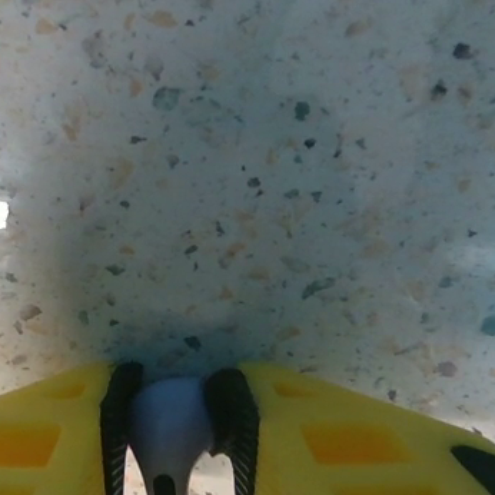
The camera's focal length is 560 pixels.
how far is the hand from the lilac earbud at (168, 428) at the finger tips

Looks like 0.011 meters.

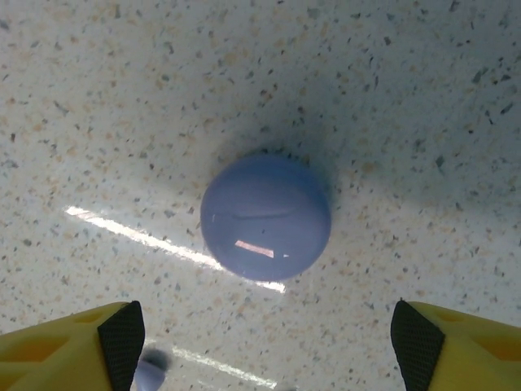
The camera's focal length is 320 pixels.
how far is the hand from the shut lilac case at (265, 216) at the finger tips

Looks like 0.035 meters.

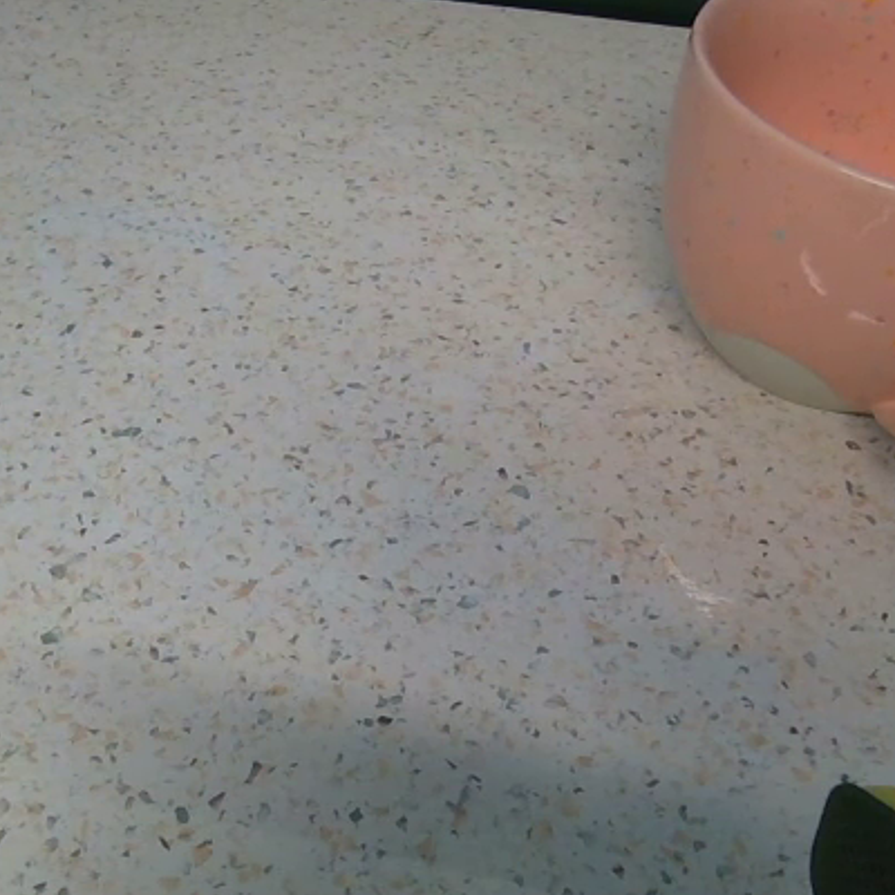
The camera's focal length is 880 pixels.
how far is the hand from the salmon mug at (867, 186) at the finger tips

Looks like 0.152 meters.

